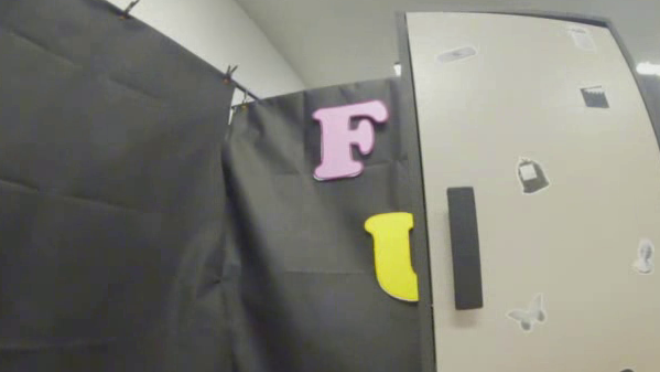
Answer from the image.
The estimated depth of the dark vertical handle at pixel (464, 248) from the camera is 16 inches.
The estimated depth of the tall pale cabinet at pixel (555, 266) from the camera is 15 inches.
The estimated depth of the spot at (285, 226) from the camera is 48 inches.
